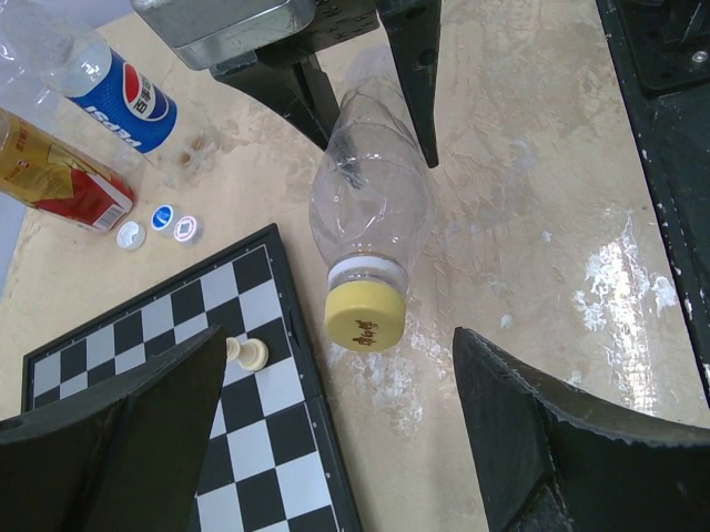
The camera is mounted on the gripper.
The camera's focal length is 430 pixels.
Give your best guess for how wide the bottle located at (371, 211) is.
(a) 5.3 cm
(b) 1.2 cm
(c) 10.9 cm
(d) 2.6 cm
-> a
Which sits closer to the camera, the yellow cap or the bottle located at (371, 211), in this frame?
(a) the bottle
(b) the yellow cap
-> b
What's the grasp width for the yellow cap?
(a) 1.1 cm
(b) 2.8 cm
(c) 1.8 cm
-> b
